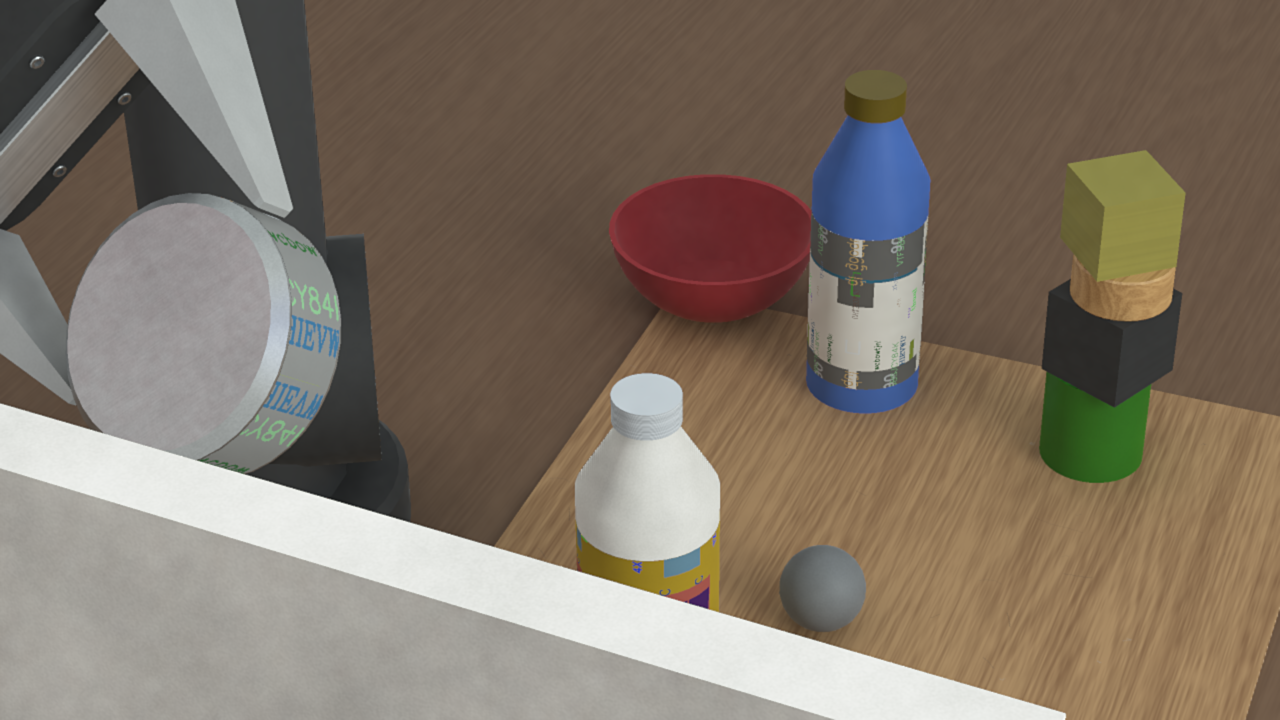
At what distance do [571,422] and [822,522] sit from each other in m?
0.151

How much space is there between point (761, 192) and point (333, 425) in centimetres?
35.8

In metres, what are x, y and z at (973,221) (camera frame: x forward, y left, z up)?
(1.526, -0.191, 0.079)

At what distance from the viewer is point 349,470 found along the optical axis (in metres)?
1.280

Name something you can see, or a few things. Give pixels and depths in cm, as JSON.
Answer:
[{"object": "block", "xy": [1122, 215], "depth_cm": 123.0}, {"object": "cube", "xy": [1107, 347], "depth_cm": 126.6}]

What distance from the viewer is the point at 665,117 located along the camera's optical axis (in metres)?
1.627

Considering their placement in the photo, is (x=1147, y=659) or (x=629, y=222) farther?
(x=629, y=222)

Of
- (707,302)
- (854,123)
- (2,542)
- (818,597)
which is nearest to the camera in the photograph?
(2,542)

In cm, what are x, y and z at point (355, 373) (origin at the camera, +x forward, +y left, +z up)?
(119.7, 12.8, -0.6)

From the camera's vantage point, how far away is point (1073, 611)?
1.239 m

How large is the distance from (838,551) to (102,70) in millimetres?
477

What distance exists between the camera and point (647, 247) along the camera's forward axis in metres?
1.469

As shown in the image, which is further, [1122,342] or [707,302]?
[707,302]

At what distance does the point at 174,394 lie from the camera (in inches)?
31.69

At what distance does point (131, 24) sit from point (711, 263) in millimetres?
675

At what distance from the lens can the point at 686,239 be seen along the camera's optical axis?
148.2 cm

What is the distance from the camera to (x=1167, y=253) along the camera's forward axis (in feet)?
4.102

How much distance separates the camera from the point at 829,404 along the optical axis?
54.08 inches
